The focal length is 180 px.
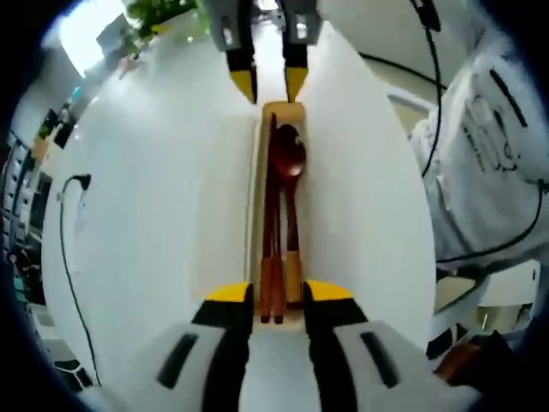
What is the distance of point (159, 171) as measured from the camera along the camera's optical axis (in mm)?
201

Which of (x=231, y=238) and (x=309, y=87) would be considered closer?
(x=231, y=238)

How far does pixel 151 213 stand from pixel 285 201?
16.6 cm

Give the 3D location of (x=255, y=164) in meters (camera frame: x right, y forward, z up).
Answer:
(-0.027, 0.193, 0.044)

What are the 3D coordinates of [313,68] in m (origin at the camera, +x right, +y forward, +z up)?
(0.062, 0.257, 0.249)

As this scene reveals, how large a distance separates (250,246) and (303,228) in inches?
2.02

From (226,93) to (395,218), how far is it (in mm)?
299

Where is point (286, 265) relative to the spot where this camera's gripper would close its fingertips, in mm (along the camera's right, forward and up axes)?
(8, 27, -4)

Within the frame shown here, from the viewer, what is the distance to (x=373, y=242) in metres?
0.16

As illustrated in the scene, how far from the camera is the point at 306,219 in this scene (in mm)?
166

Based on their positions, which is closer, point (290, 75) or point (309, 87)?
point (290, 75)

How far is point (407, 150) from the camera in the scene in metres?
0.19

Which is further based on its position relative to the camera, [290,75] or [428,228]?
[428,228]

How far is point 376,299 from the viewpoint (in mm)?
143

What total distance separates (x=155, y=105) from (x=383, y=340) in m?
0.43

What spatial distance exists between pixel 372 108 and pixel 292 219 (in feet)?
0.70

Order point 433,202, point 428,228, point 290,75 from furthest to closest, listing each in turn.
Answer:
point 433,202 → point 428,228 → point 290,75

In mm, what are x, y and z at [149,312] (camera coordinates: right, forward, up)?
(-157, 143, -131)

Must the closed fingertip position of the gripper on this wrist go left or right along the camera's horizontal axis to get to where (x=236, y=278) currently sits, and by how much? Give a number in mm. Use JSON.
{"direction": "left", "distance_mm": 39}

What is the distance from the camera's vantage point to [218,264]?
16.3cm

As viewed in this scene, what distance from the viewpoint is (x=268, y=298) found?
5.45 inches

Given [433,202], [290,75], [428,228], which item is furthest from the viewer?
[433,202]

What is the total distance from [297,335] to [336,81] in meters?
0.36

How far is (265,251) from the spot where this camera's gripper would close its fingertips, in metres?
0.03

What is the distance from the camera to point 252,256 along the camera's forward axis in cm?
15.9

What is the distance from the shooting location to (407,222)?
0.539 ft

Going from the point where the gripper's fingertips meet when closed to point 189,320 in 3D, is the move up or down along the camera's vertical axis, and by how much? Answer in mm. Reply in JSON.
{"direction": "down", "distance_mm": 73}
